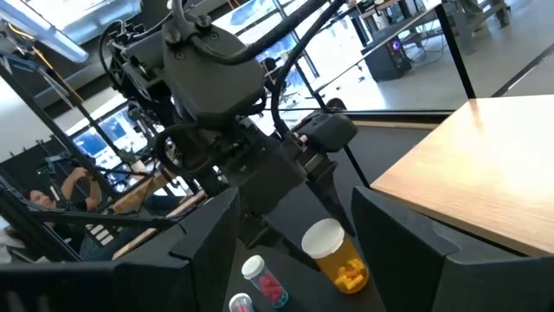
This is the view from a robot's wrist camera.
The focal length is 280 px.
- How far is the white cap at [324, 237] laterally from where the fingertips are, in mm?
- 36 mm right.
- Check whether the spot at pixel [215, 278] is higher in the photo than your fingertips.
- No.
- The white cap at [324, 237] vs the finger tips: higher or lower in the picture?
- Lower.
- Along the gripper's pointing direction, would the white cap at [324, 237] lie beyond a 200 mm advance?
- No.
